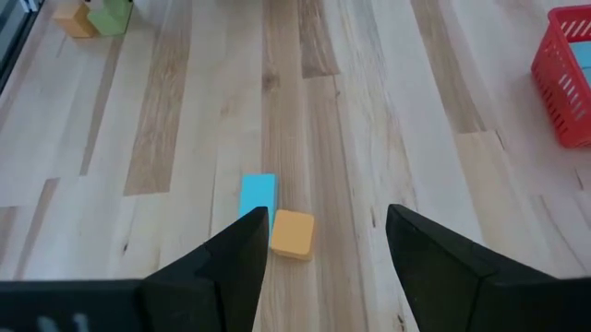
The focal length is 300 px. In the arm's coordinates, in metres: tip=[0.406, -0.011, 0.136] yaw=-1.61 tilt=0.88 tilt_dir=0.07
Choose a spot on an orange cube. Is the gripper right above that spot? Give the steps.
Orange cube: pixel (293, 233)
Where the gripper would land: (335, 279)
Gap right in the image ~ -0.029 m
Gap up in the image ~ 0.027 m
Image right, in the arm's axes = (cos(yaw), sin(yaw)) = (cos(-1.61), sin(-1.61)) = (-0.039, -0.999)
Image up, in the arm's axes = (-sin(yaw), cos(yaw)) = (0.999, -0.039)
Move = gap right * image right + gap up * image up = -0.029 * (-0.039, -0.999) + 0.027 * (0.999, -0.039) = (0.028, 0.028) m
Target = tip + move = (0.406, -0.011) + (0.028, 0.028) = (0.434, 0.017) m
Distance to move = sqrt(0.028**2 + 0.028**2) = 0.040 m
Lined up (within 0.02 m)? 0.040 >= 0.02, so no
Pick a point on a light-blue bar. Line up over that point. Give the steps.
Light-blue bar: pixel (257, 195)
Where the gripper would land: (335, 279)
Gap right in the image ~ -0.062 m
Gap up in the image ~ 0.064 m
Image right, in the arm's axes = (cos(yaw), sin(yaw)) = (cos(-1.61), sin(-1.61)) = (-0.039, -0.999)
Image up, in the arm's axes = (-sin(yaw), cos(yaw)) = (0.999, -0.039)
Move = gap right * image right + gap up * image up = -0.062 * (-0.039, -0.999) + 0.064 * (0.999, -0.039) = (0.066, 0.059) m
Target = tip + move = (0.406, -0.011) + (0.066, 0.059) = (0.472, 0.048) m
Distance to move = sqrt(0.066**2 + 0.059**2) = 0.089 m
Lined up before the move (within 0.02 m)? 0.089 >= 0.02, so no
